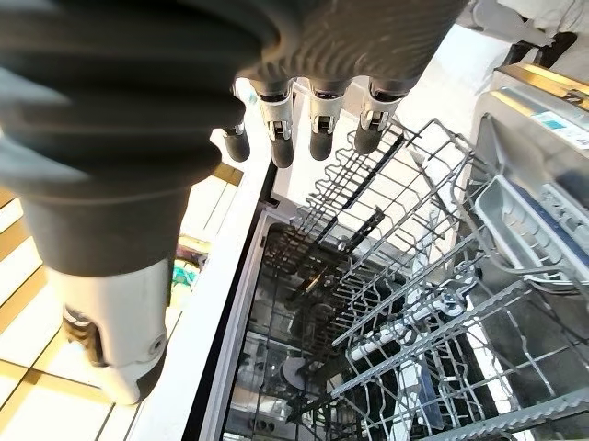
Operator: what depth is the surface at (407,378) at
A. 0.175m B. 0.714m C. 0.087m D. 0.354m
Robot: D.
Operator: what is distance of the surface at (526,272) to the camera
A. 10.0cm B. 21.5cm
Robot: B.
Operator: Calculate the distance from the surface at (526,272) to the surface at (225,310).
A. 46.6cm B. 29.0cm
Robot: B.
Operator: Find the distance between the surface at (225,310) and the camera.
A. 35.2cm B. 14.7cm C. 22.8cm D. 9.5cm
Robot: A.
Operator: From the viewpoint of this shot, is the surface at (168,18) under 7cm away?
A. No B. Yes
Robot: B.
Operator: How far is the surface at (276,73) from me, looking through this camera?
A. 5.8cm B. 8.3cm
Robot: B.
